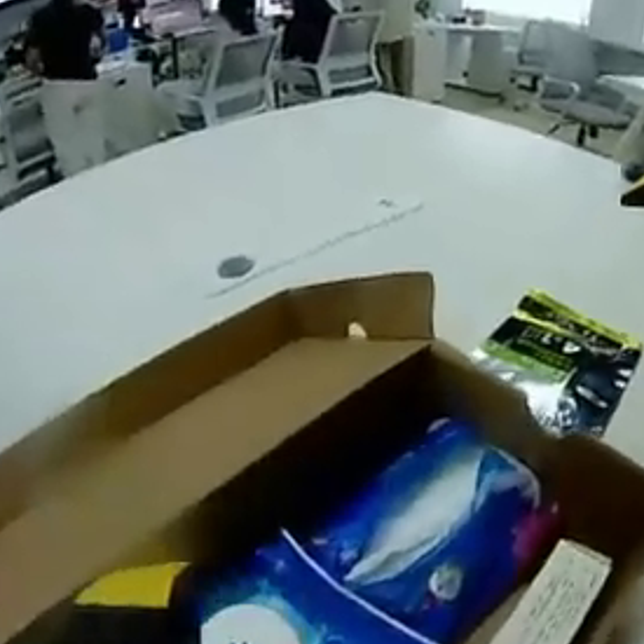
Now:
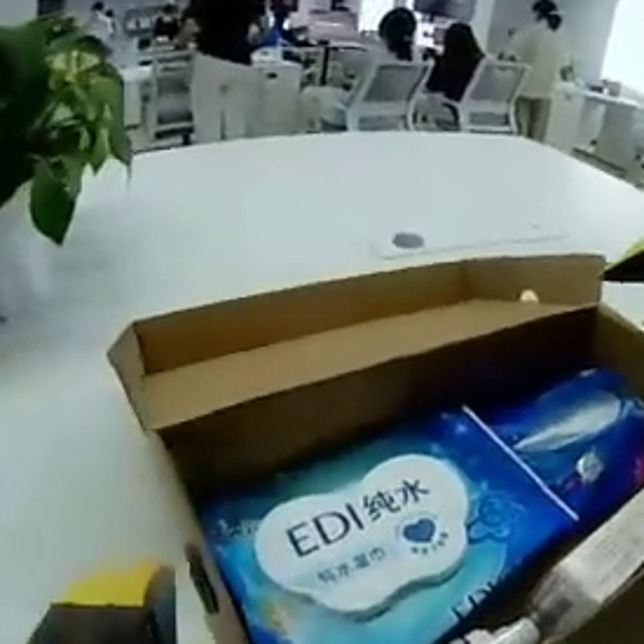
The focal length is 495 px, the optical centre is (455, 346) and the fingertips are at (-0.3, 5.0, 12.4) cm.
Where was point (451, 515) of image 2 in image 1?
out of view
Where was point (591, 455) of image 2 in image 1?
[445, 567]
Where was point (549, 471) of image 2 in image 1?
[393, 602]
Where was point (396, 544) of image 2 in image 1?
out of view
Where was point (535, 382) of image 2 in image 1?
[374, 456]
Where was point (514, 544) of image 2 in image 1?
out of view
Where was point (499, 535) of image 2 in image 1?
out of view
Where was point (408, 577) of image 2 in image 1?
out of view
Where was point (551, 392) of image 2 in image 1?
[396, 464]
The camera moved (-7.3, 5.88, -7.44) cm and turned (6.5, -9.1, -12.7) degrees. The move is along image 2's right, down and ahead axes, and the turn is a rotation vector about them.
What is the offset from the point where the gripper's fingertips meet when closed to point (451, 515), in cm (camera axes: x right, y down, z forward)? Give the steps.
Match in image 1: out of view, so can't triangulate
Depth by eye: about 23.3 cm
Right of the camera: about -0.2 cm
Down from the camera: about 8.3 cm
From the fingertips = (right, down, depth) - fingertips = (-0.2, 8.3, 23.3) - (-0.3, 5.0, 12.4) = (0.1, 3.3, 10.9) cm
Between the fingers? no
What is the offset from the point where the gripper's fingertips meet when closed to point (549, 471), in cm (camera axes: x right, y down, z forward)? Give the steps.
Match in image 1: (393, 602)
Lens distortion: too large to triangulate
Depth by eye: about 25.8 cm
Right of the camera: about 5.0 cm
Down from the camera: about 6.8 cm
From the fingertips = (right, down, depth) - fingertips = (5.0, 6.8, 25.8) - (-0.3, 5.0, 12.4) = (5.3, 1.8, 13.4) cm
Between the fingers? no
